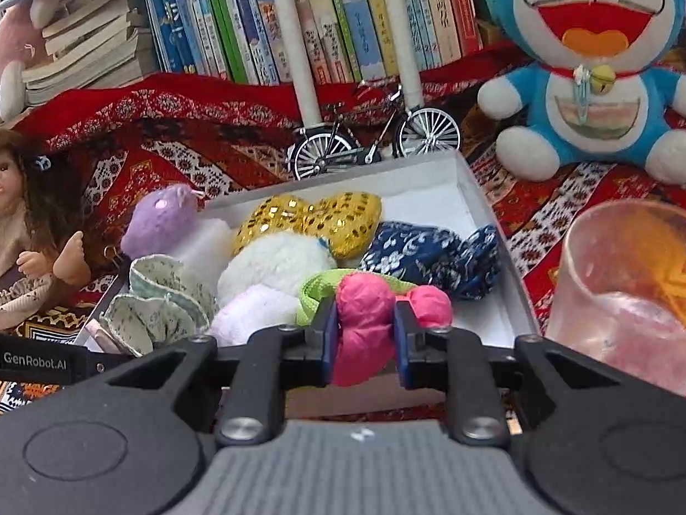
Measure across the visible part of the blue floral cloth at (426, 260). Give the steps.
Actual span: about 8.7 cm
Edges: (362, 258), (500, 263)
Apparent span = sqrt((500 - 362)^2 + (263 - 258)^2) = 138 px
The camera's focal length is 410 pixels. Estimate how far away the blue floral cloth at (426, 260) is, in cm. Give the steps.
Distance = focal length * actual span / apparent span = 410 * 8.7 / 138 = 25.8 cm
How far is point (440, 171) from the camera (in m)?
0.367
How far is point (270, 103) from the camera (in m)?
0.435
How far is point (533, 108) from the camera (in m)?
0.346
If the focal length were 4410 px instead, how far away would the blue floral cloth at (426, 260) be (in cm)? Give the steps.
Distance = focal length * actual span / apparent span = 4410 * 8.7 / 138 = 278.0 cm
